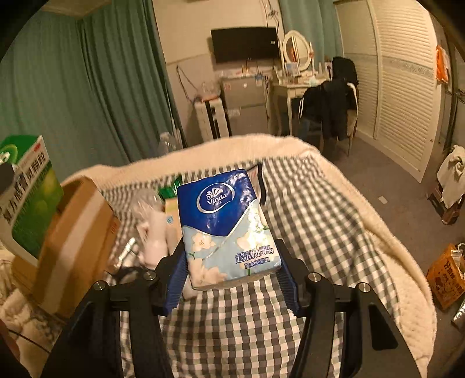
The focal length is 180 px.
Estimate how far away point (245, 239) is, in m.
0.10
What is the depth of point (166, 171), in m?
0.51
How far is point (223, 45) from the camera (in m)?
1.42
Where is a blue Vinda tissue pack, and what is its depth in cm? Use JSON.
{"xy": [230, 246], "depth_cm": 9.5}
